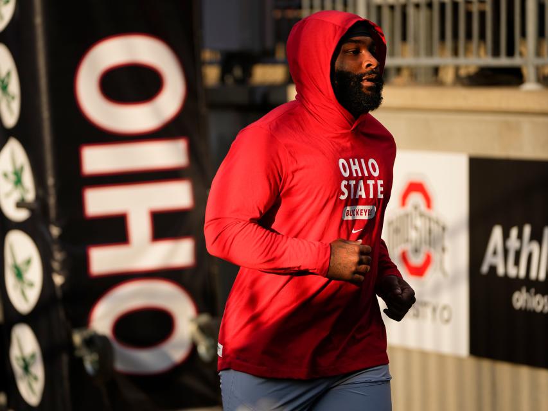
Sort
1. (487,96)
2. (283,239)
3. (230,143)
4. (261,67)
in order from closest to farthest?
(283,239), (487,96), (230,143), (261,67)

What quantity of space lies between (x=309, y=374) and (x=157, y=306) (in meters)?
6.41

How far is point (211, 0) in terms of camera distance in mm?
16503

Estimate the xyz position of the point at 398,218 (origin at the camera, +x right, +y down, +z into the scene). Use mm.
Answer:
(757, 80, 13074)

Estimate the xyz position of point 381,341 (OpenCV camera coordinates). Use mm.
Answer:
(370, 468, 7373)

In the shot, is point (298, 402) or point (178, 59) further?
point (178, 59)

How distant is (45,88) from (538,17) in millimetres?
2942

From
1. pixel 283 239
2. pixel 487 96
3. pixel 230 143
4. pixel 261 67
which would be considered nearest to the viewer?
pixel 283 239

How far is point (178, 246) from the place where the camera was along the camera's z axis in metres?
13.4

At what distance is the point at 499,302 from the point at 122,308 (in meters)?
2.41

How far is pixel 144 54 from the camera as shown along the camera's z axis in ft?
42.4

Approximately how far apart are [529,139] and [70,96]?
2726 millimetres

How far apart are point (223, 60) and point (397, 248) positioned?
4501 millimetres

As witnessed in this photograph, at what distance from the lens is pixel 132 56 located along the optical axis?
12865 mm

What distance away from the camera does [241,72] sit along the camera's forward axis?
1683 centimetres

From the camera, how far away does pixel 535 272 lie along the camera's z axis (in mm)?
11601

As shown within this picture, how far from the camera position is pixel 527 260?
460 inches

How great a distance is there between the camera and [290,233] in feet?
22.5

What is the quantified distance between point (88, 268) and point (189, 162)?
0.98 m

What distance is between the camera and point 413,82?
1448 cm

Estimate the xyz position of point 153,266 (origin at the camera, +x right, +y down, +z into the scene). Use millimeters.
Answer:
(-740, 372, 13200)

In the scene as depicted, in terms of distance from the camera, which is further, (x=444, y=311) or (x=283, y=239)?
(x=444, y=311)

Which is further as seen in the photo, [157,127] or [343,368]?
[157,127]
